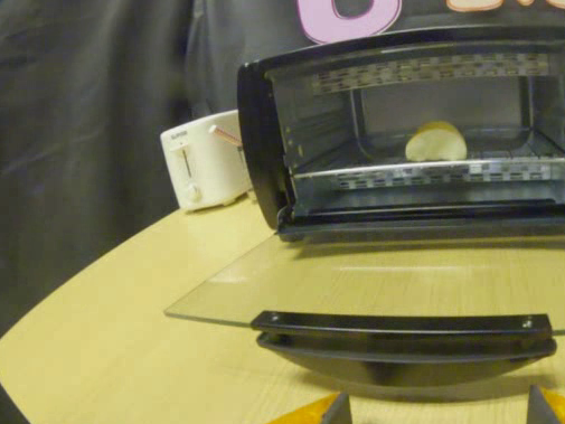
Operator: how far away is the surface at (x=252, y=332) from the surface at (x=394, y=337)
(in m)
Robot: 0.144
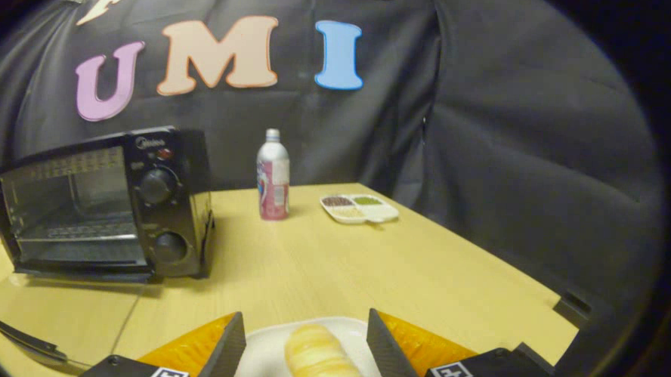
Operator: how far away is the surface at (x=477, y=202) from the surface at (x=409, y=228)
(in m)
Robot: 0.392
